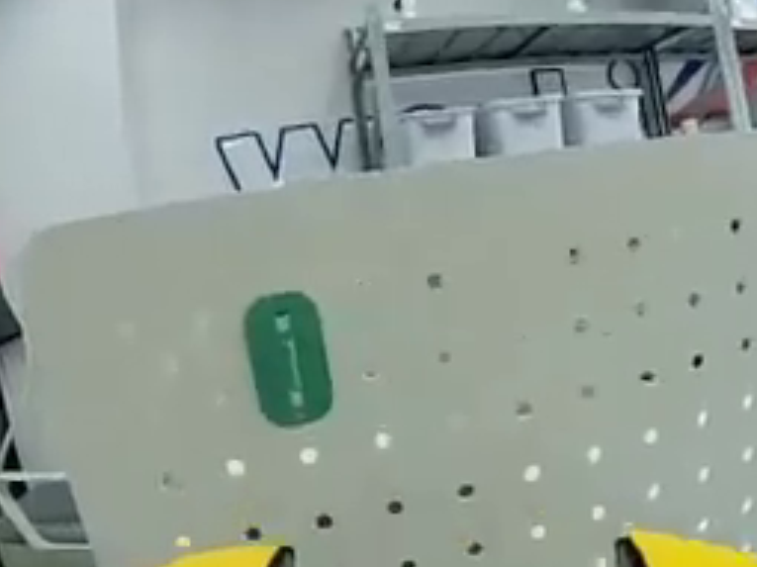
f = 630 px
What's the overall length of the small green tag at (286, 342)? That's around 0.045 meters.
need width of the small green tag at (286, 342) Probably around 0.026 meters.
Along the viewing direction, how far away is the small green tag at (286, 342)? The camera is 0.201 meters from the small green tag at (286, 342).
